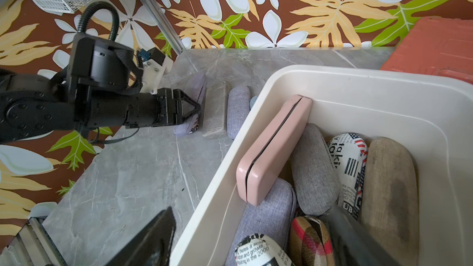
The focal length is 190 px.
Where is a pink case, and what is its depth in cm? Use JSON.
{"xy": [271, 150], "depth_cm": 21.6}
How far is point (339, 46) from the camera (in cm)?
54.5
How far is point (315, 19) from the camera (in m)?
0.520
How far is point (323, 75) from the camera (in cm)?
25.5
